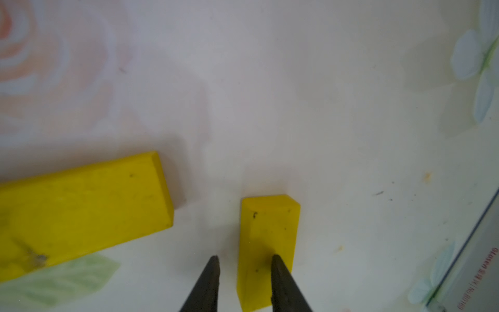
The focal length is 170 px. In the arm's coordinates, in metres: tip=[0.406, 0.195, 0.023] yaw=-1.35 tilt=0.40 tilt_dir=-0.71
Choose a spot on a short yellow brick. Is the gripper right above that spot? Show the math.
Short yellow brick: pixel (267, 237)
Where the gripper would land: (246, 262)
Offset right in the picture: about 0.010 m
Offset up in the picture: about 0.015 m
Picture right, in the arm's axes = (cos(yaw), sin(yaw)) = (cos(-1.35), sin(-1.35)) = (0.219, -0.976)
Picture up, in the arm's axes = (-sin(yaw), cos(yaw)) = (0.976, 0.219)
Move = offset right * picture right + offset up * picture up = 0.010 * (0.219, -0.976) + 0.015 * (0.976, 0.219) = (0.017, -0.006) m
New position = tip + move = (0.406, 0.195) + (0.017, -0.006) = (0.423, 0.189) m
Length of the move = sqrt(0.017^2 + (-0.006)^2) = 0.018 m
Lined up (within 0.02 m)? 0.018 < 0.02, so yes
